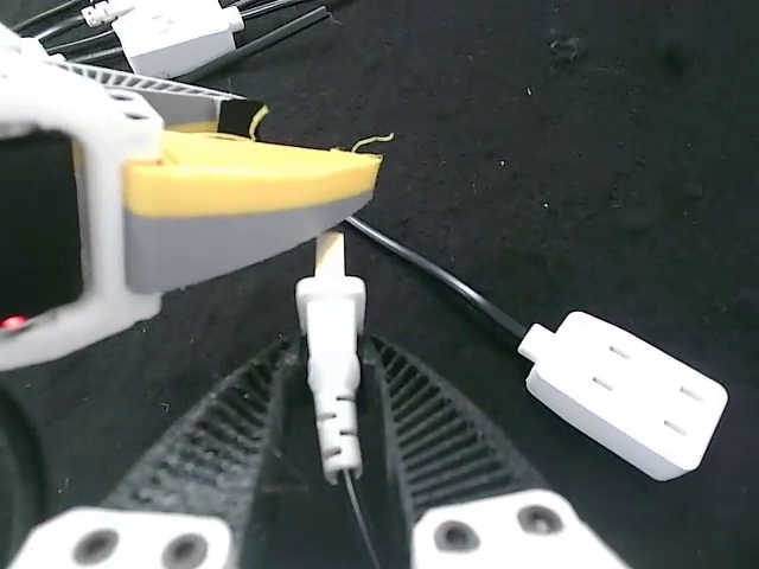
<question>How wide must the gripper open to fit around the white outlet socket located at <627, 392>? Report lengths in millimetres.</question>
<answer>roughly 33 mm</answer>
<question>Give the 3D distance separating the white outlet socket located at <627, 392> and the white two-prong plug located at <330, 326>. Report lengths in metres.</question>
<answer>My estimate is 0.091 m.</answer>
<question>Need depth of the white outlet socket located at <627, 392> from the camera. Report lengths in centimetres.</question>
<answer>The camera is 15.2 cm from the white outlet socket located at <627, 392>.</answer>
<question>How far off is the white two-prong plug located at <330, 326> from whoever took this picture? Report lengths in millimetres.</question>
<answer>That's 116 mm.</answer>
